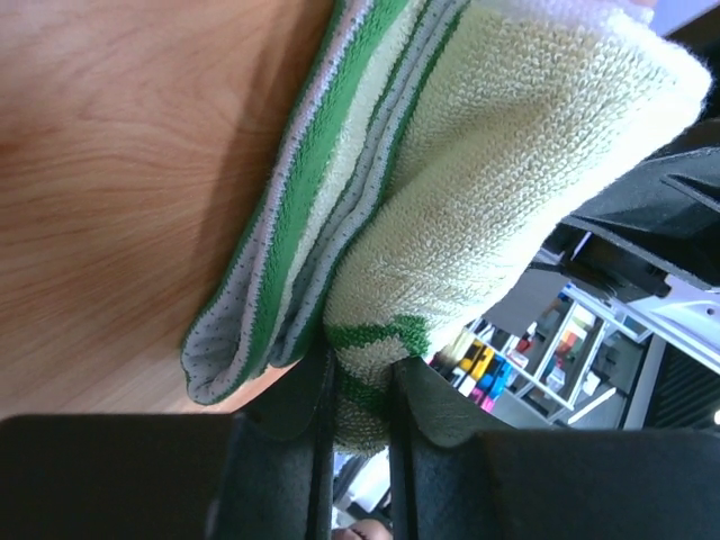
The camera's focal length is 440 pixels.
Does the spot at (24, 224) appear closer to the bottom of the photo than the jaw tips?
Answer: no
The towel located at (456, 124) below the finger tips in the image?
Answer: no
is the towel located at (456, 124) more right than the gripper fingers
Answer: yes
